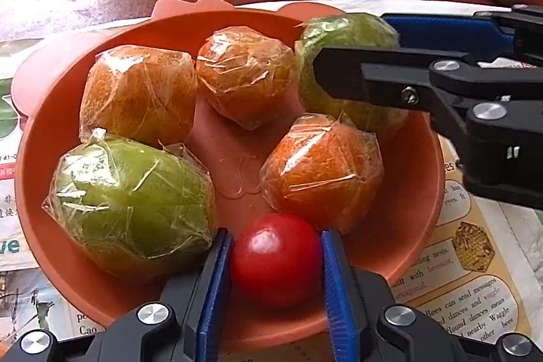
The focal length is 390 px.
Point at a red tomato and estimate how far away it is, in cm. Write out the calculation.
Pixel: (274, 259)
Endpoints: (272, 307), (280, 213)
Apparent span = sqrt((280 - 272)^2 + (307 - 213)^2) = 94 px
Real span ≈ 2.8 cm
Depth = focal length * real span / apparent span = 390 * 2.8 / 94 = 11.6 cm
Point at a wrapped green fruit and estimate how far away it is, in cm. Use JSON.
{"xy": [133, 204], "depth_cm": 9.6}
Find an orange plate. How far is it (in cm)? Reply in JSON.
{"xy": [409, 226], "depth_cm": 13.3}
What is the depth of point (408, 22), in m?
0.148
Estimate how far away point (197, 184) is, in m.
0.112
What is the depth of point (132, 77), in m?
0.115
